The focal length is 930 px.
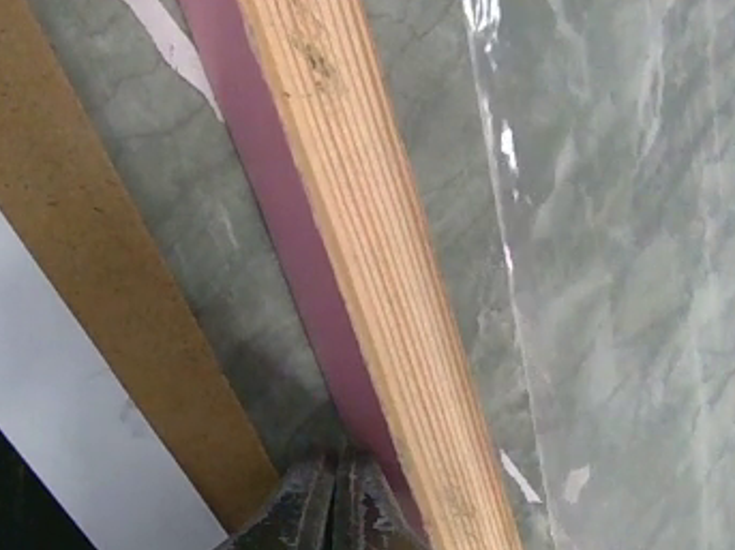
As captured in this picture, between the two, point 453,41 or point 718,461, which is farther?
point 718,461

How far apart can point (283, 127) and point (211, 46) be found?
14 millimetres

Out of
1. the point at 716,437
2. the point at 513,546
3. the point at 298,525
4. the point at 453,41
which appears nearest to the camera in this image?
the point at 298,525

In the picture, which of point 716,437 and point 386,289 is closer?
point 386,289

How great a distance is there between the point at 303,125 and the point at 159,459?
5.1cm

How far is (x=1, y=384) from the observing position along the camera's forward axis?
116mm

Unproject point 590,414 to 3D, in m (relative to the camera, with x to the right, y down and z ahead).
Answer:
(0.044, 0.028, 0.182)

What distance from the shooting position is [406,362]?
0.475ft

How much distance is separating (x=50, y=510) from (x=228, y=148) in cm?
5.6

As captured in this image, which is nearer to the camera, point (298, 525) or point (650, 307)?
point (298, 525)

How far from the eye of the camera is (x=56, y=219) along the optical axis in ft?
0.38

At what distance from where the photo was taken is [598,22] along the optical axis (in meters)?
0.16

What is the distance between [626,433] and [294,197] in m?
0.10

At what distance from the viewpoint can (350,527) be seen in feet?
0.34

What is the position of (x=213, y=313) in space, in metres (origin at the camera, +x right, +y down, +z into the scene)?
(-0.023, 0.006, 0.136)

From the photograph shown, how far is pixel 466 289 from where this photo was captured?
15.9 cm

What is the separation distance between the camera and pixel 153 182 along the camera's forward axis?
0.13 m

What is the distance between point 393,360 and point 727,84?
89 mm

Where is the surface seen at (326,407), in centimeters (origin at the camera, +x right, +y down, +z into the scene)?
(-0.7, 2.2, 15.1)

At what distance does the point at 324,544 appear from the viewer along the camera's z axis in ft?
0.33

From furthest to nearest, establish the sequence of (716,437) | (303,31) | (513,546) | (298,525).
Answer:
(716,437), (513,546), (303,31), (298,525)

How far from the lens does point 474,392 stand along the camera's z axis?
15.6cm

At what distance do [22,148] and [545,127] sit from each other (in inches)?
3.39
